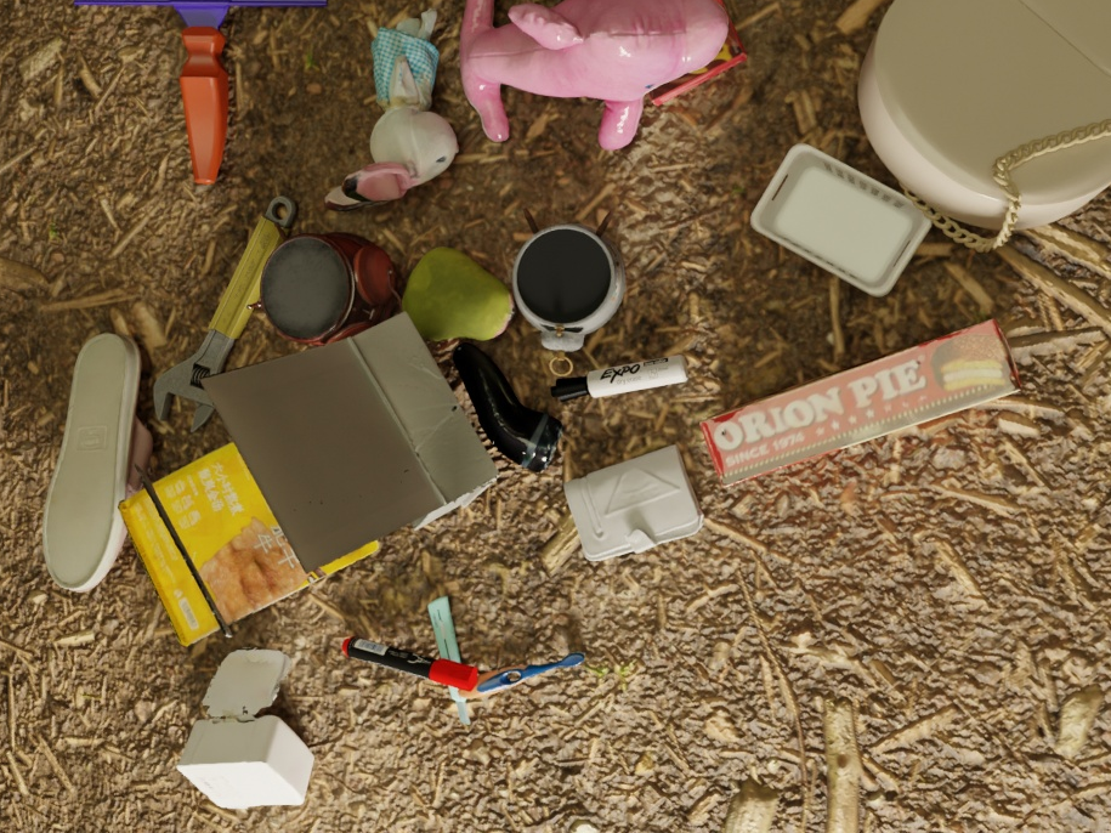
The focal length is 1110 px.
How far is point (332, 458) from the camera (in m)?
0.83
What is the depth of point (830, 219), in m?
0.90
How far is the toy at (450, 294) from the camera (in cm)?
103.8
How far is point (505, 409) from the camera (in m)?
1.01
